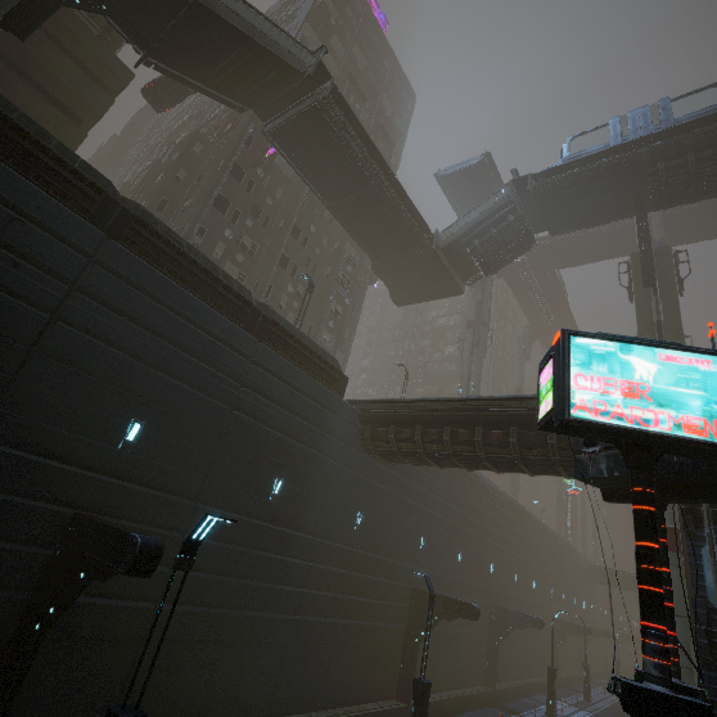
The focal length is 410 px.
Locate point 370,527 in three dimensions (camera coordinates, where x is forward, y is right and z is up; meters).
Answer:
(20.52, 0.59, -8.30)

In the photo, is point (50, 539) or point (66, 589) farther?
point (50, 539)

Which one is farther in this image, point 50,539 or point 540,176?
point 540,176

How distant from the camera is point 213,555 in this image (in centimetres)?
1340

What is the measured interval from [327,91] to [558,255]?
36339 millimetres

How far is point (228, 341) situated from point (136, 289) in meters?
3.36

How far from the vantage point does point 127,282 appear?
11980 millimetres

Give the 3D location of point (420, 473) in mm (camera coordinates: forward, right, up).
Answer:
(24487, 3657, -6743)

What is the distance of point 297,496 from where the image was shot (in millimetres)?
16794

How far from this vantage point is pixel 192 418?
13.3 metres

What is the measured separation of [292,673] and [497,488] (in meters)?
25.4

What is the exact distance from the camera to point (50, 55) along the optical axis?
2003cm

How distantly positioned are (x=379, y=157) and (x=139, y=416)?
66.5ft

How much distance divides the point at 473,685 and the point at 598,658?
4738cm

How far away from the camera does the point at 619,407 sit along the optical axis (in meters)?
5.76

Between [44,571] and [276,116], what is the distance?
23.9 m

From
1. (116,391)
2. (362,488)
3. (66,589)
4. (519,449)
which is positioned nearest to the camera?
(66,589)

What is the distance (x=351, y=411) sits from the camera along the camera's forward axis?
19727 millimetres

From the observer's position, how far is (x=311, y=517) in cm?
1734

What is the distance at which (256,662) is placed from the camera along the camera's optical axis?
1462 cm

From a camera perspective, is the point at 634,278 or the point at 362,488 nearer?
the point at 362,488

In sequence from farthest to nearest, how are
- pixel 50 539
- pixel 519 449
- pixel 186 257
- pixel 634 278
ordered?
pixel 634 278, pixel 519 449, pixel 186 257, pixel 50 539

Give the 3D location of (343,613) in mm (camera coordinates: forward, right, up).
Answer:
(18120, -655, -11029)
